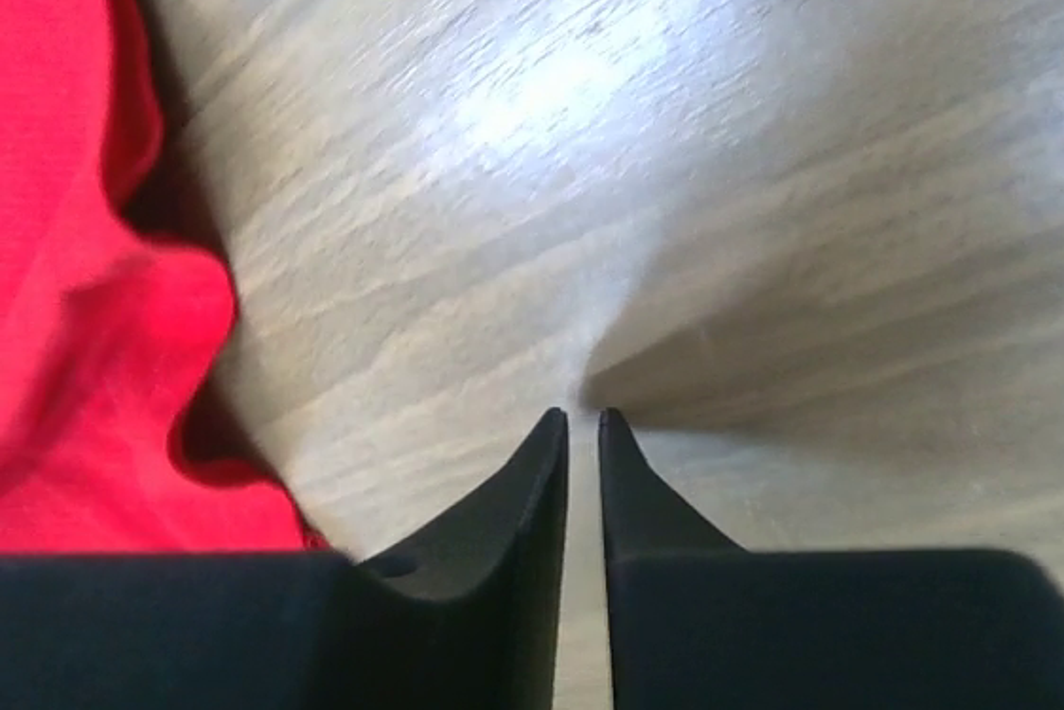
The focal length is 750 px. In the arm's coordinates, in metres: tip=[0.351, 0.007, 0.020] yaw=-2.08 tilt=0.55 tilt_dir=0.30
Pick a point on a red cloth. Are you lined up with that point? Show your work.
Red cloth: at (116, 319)
Spot straight below the gripper: (595, 407)
Offset right in the image ≈ -0.134 m
Offset up in the image ≈ -0.002 m
Image right, in the arm's axes = (cos(yaw), sin(yaw)) = (cos(-2.08), sin(-2.08)) = (-0.487, -0.873)
Image up, in the arm's axes = (-sin(yaw), cos(yaw)) = (0.873, -0.487)
Move = offset right × image right + offset up × image up = -0.134 × (-0.487, -0.873) + (-0.002) × (0.873, -0.487) = (0.064, 0.118) m
New position = tip + move = (0.351, 0.007) + (0.064, 0.118) = (0.415, 0.125) m
Distance to move = √(0.064² + 0.118²) = 0.134 m
Lined up (within 0.02 m)? 0.134 ≥ 0.02, so no
